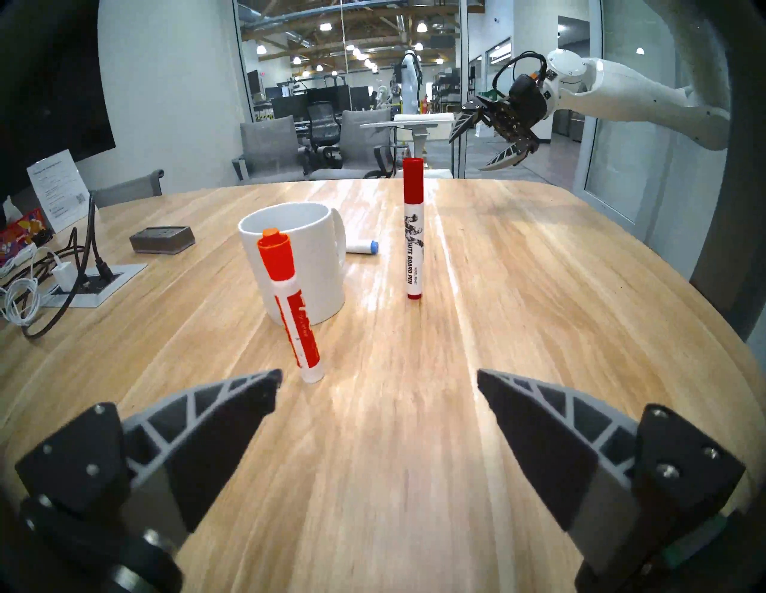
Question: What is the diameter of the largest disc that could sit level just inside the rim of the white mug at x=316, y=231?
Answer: 7.6cm

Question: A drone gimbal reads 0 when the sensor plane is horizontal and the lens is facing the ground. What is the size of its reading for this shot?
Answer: 55 deg

